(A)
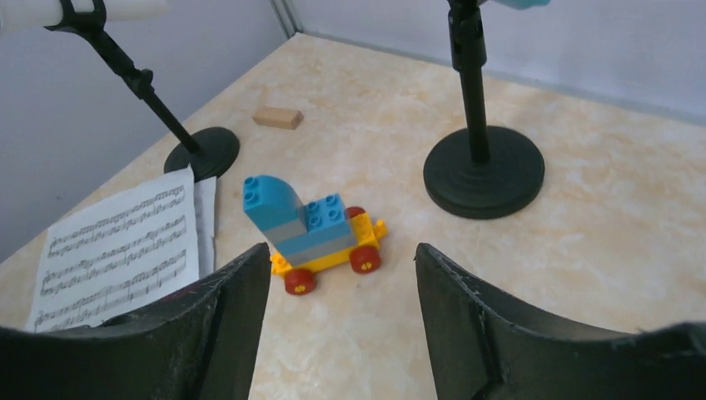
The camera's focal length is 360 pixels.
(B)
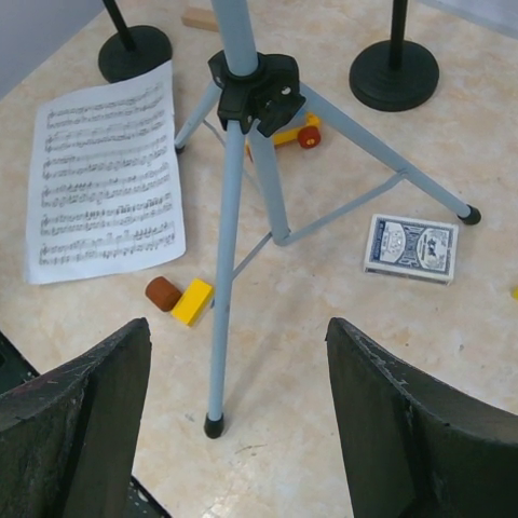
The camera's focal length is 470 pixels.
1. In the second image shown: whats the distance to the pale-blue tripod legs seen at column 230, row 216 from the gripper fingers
7.6 inches
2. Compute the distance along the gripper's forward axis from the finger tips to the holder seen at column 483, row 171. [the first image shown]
6.3 inches
